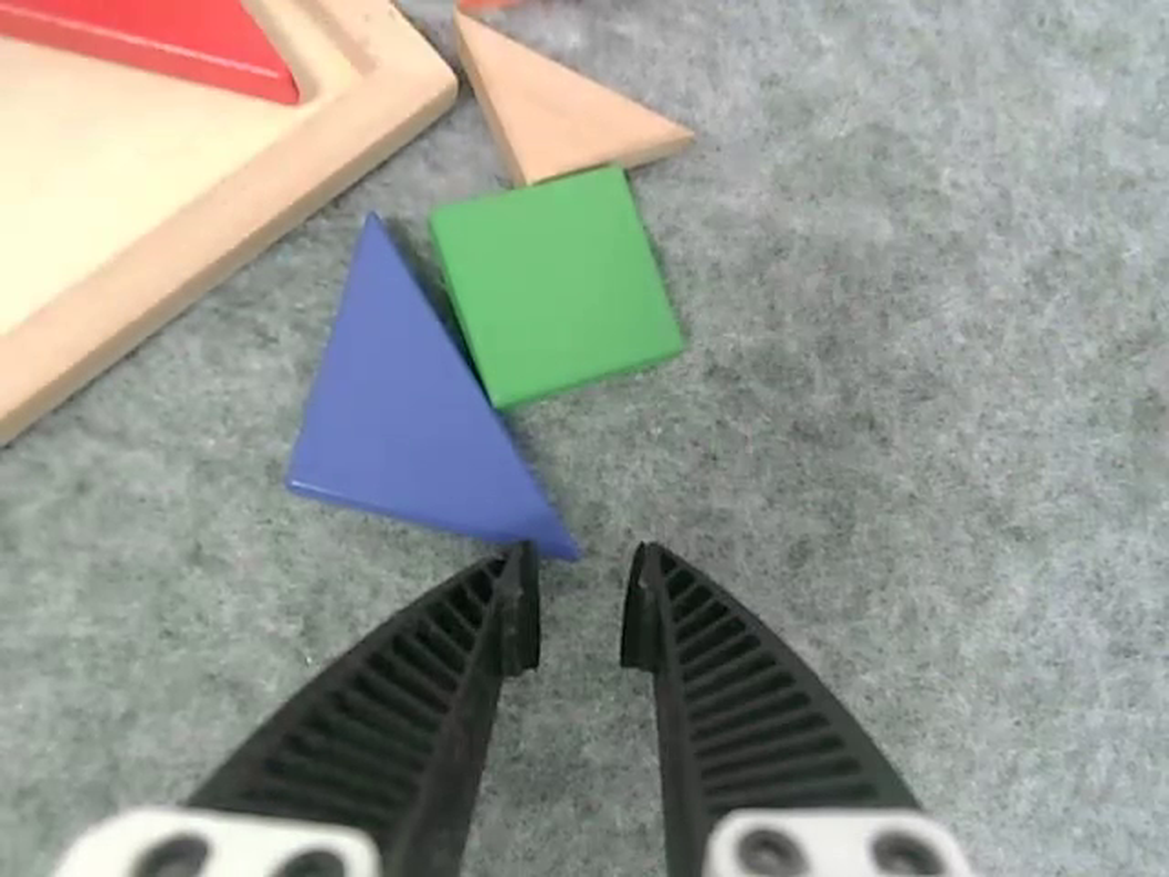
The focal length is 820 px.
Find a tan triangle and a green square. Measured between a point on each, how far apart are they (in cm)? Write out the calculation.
Tan triangle: pixel (558, 119), depth ≈ 14.8 cm
Green square: pixel (552, 278), depth ≈ 14.3 cm
Gap in the image plane ≈ 2.9 cm
Depth gap = 14.8 - 14.3 = 0.5 cm
Total distance = √(gap in the image plane² + depth gap²) = √(2.9² + 0.5²) = 2.9 cm
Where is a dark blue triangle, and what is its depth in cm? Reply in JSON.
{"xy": [404, 421], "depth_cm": 13.5}
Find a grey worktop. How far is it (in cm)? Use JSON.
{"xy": [914, 366], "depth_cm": 16.8}
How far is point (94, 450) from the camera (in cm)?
13.2
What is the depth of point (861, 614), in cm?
15.8
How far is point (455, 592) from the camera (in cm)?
11.6
